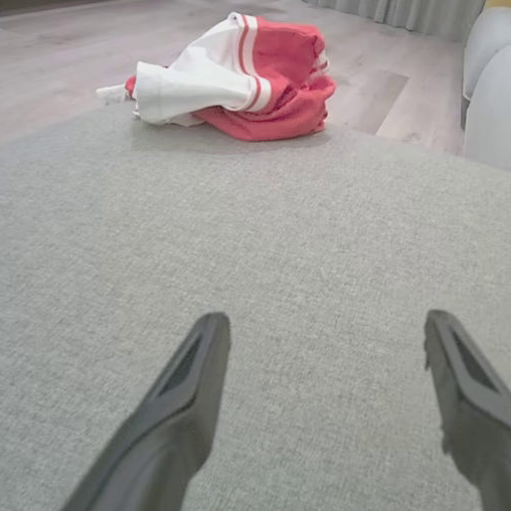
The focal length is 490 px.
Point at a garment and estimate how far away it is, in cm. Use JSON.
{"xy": [246, 82], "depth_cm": 37.7}
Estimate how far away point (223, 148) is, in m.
0.381
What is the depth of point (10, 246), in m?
0.252
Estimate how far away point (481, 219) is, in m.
0.350
